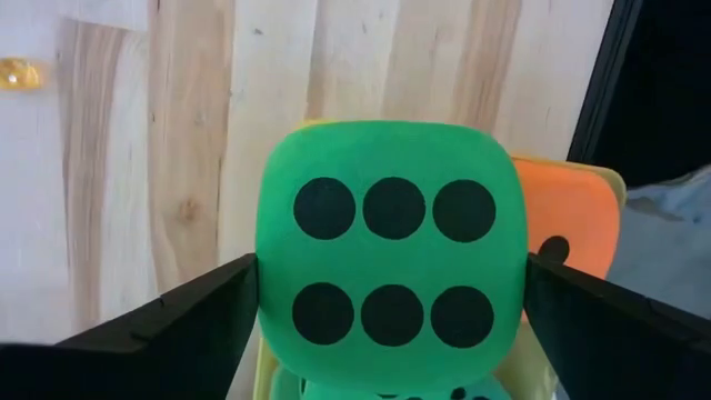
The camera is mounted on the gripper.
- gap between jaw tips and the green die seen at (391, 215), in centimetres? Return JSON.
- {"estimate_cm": 2.2}
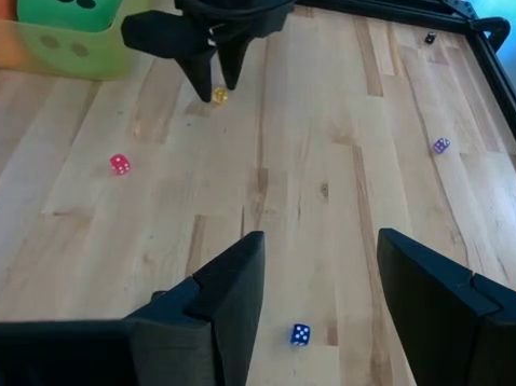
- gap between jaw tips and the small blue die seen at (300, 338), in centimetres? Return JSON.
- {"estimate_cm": 19.1}
